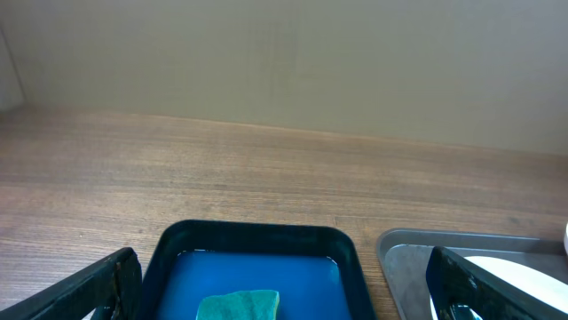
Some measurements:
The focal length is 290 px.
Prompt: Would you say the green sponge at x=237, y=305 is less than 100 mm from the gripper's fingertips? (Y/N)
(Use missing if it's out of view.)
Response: N

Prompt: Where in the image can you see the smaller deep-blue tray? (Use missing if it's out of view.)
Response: x=257, y=233

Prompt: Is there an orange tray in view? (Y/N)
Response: N

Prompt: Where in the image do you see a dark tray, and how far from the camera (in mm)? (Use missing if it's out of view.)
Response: x=408, y=266, 321 mm

